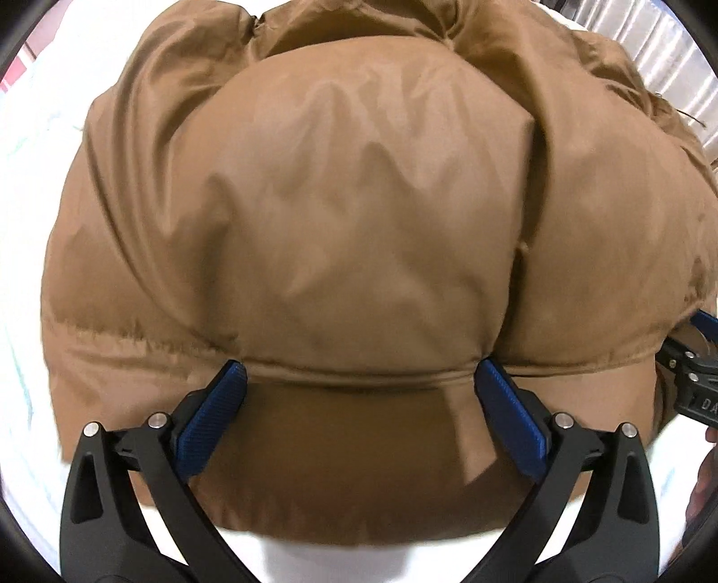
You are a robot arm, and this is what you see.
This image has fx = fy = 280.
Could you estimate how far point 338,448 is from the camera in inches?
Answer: around 3.6 in
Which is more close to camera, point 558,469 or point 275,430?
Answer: point 558,469
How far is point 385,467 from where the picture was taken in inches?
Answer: around 3.3 in
